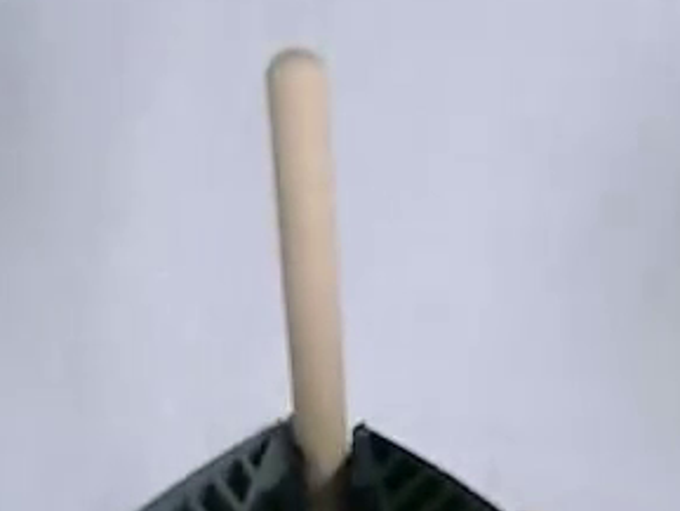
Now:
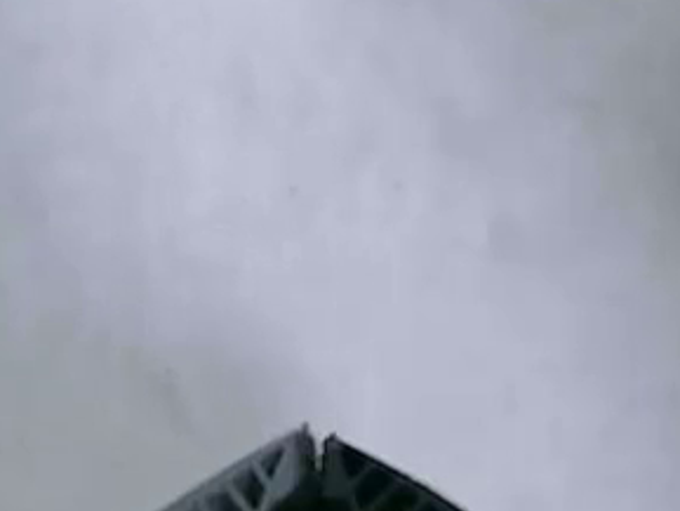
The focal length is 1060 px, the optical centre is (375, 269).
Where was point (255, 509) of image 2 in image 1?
on the gripper
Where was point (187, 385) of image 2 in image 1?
out of view
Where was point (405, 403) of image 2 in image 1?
out of view
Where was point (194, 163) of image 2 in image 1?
out of view
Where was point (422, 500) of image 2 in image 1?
on the gripper
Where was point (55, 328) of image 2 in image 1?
out of view
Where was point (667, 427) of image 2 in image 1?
out of view
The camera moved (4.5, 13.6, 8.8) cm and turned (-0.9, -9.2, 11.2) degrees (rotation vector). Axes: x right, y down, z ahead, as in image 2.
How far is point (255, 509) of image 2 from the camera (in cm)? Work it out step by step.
In image 1: it moves with the camera, so can't triangulate
Estimated depth ~ 11.6 cm
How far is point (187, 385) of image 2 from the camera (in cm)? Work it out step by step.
In image 1: out of view, so can't triangulate
Estimated depth ~ 16.2 cm
